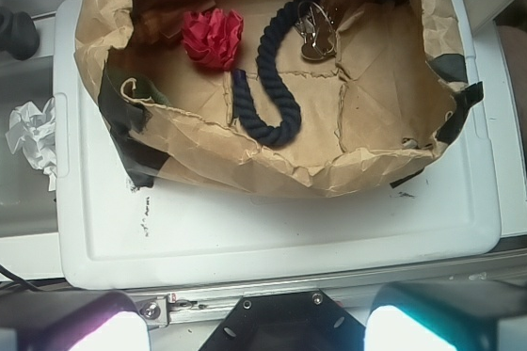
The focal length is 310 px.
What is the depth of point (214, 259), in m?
0.281
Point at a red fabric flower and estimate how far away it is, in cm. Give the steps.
Location: (213, 32)
Endpoints: (183, 34), (239, 41)
Size in pixels = √((239 − 183)² + (41 − 34)²) = 56 px
Actual size ≈ 4.5 cm
Depth = focal length × actual size ÷ size in pixels = 310 × 4.5 ÷ 56 = 24.9 cm
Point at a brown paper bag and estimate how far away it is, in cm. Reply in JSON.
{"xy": [386, 103], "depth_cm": 28.2}
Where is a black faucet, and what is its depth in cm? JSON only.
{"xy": [6, 30], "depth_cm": 28.1}
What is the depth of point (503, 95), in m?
0.282
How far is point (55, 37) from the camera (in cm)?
30.9
